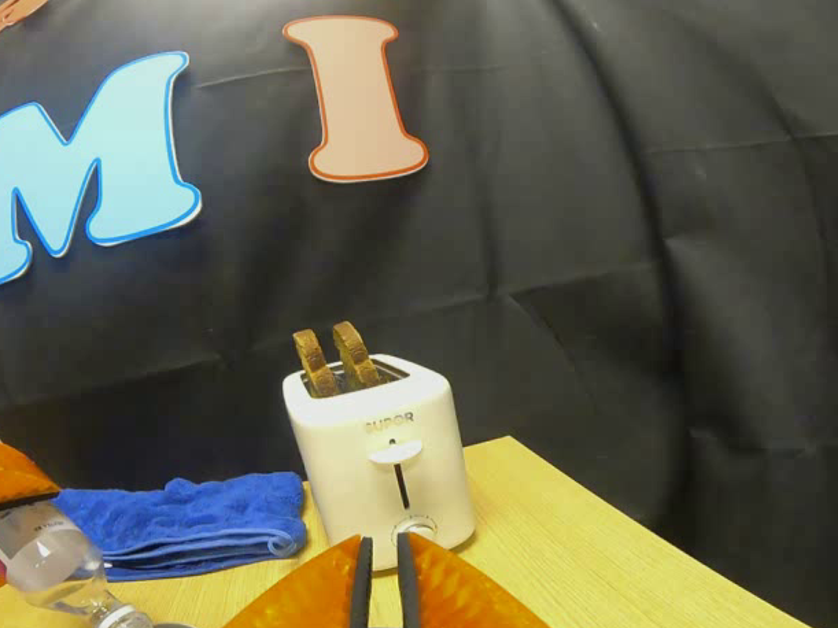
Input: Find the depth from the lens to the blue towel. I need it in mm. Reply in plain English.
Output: Depth: 368 millimetres.
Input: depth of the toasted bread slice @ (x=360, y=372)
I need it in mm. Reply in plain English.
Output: The toasted bread slice @ (x=360, y=372) sits about 376 millimetres away.
